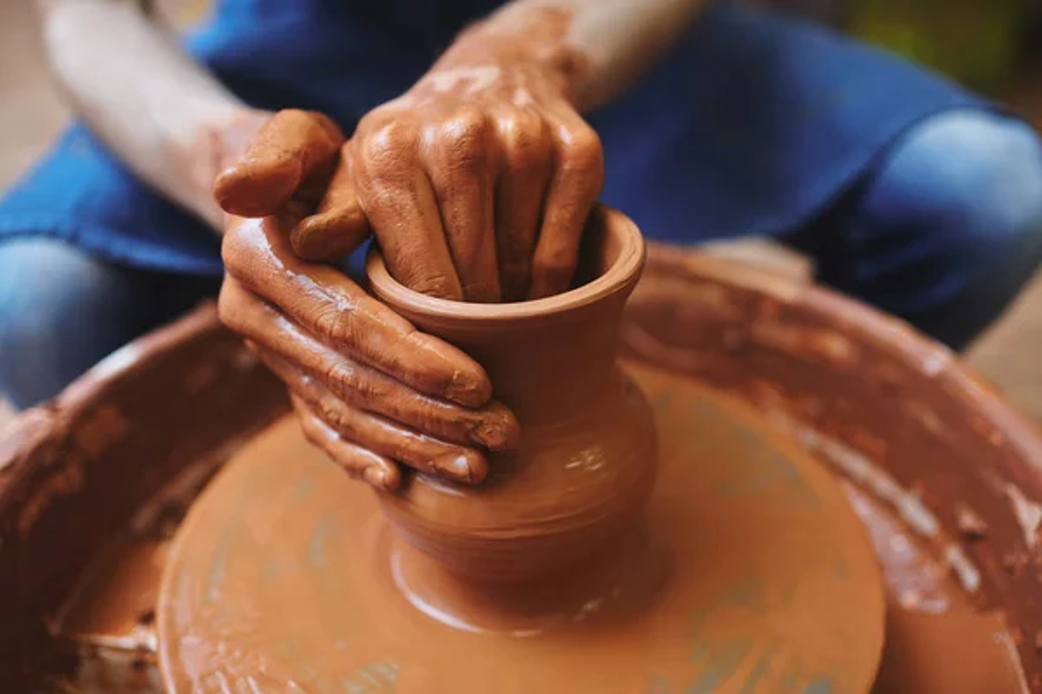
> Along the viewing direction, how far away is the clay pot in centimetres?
51.0
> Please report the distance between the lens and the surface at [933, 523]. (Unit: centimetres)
65.7
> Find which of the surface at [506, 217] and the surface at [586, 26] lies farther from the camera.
surface at [586, 26]
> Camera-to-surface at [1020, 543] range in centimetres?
59.2
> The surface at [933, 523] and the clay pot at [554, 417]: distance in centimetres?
23.5
